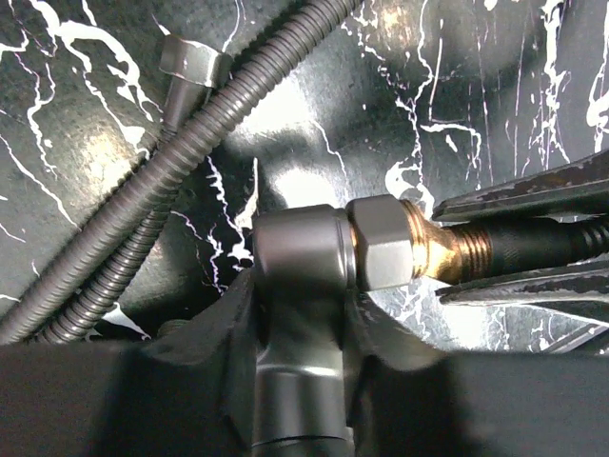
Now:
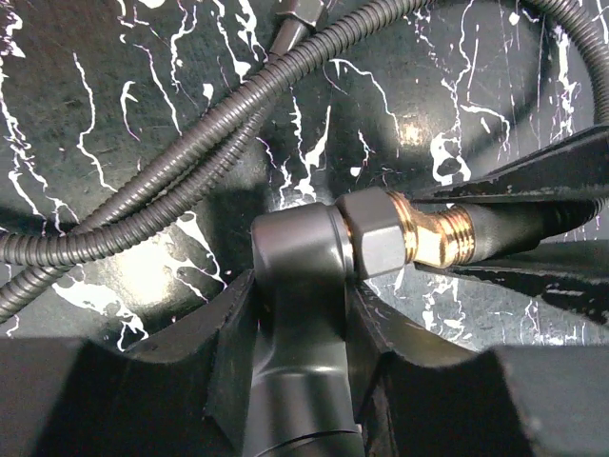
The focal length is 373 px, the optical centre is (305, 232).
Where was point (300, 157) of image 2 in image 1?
[228, 222]
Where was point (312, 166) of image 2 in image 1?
[244, 229]
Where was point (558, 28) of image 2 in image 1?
[547, 4]
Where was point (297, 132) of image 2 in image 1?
[220, 196]
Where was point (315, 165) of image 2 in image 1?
[248, 227]
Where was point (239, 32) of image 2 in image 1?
[118, 89]
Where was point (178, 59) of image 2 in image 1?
[45, 139]
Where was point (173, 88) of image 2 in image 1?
[50, 175]
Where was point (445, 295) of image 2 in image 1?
[411, 319]
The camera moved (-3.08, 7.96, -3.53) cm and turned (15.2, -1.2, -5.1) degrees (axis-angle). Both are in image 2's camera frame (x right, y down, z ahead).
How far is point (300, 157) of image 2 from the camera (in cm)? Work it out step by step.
In image 1: (228, 222)
Lens distortion: small
With the camera's turn undone = (228, 222) rotated by (-15.2, 1.2, 5.1) degrees = (231, 316)
Disparity in y = 316 - 157 = 159 px
Pixels from centre = 316 - 232 = 84 px
Depth = (focal length · move down - pixels from centre · move ahead) / disparity = (373 · 7.96 - 84 · (-3.53)) / 159 = (2969.08 - (-296.52)) / 159 = 3265.6 / 159 = 20.5 cm
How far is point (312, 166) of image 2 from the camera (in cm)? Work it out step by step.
In image 1: (244, 229)
Lens distortion: small
With the camera's turn undone = (244, 229) rotated by (-15.2, 1.2, 5.1) degrees = (246, 325)
Disparity in y = 325 - 166 = 159 px
Pixels from centre = 325 - 232 = 93 px
Depth = (focal length · move down - pixels from centre · move ahead) / disparity = (373 · 7.96 - 93 · (-3.53)) / 159 = (2969.08 - (-328.29)) / 159 = 3297.37 / 159 = 20.7 cm
